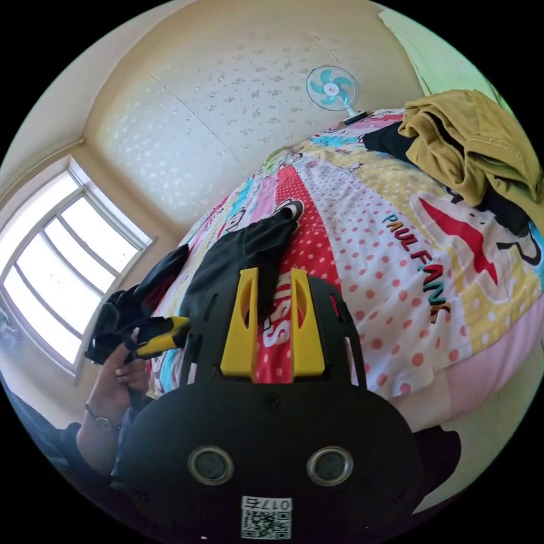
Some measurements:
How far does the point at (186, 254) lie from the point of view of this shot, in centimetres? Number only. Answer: 72.8
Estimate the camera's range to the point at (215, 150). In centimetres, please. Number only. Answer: 110.0
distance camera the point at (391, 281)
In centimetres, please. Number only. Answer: 11.1
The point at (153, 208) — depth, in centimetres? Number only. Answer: 147.0
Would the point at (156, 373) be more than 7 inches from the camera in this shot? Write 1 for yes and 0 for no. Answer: 1
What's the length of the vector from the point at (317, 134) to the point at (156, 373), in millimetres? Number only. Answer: 1516
